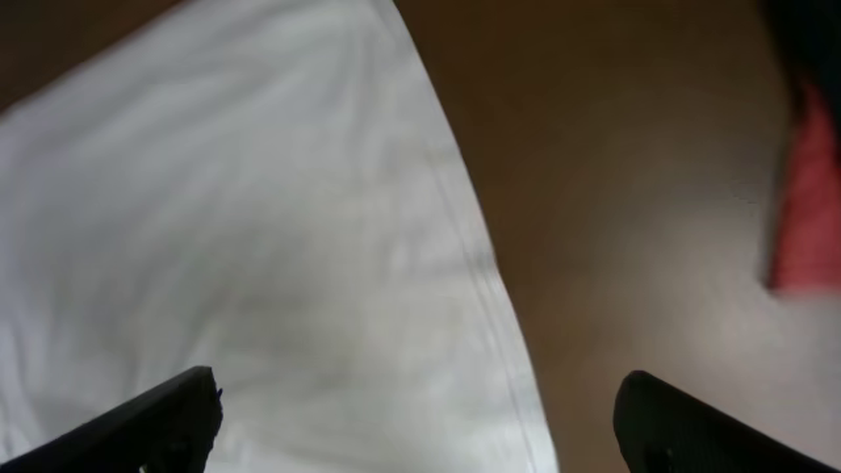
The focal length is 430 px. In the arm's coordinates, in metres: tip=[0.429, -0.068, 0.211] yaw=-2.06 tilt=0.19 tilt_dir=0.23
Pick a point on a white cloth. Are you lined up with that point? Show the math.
White cloth: pixel (243, 235)
Spot straight below the gripper: (458, 199)
Gap right in the image ≈ -0.167 m
Gap up in the image ≈ -0.035 m
Image right, in the arm's axes = (cos(yaw), sin(yaw)) = (cos(-2.06), sin(-2.06)) = (-0.470, -0.883)
Image up, in the arm's axes = (-sin(yaw), cos(yaw)) = (0.883, -0.470)
Move = gap right × image right + gap up × image up = -0.167 × (-0.470, -0.883) + (-0.035) × (0.883, -0.470) = (0.048, 0.164) m
Target = tip + move = (0.429, -0.068) + (0.048, 0.164) = (0.477, 0.096) m
Length of the move = √(0.048² + 0.164²) = 0.171 m
Lined up (within 0.02 m)? 0.171 ≥ 0.02, so no
